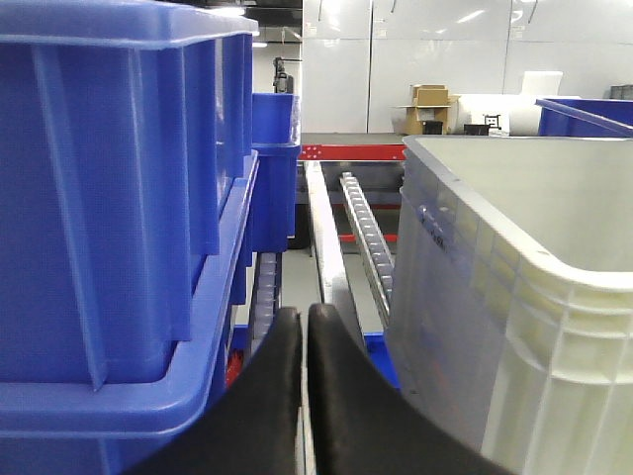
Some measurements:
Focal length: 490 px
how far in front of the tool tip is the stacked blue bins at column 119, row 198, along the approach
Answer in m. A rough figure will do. About 0.08 m.
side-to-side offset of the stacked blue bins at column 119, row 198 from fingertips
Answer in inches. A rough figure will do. 3 in to the left.
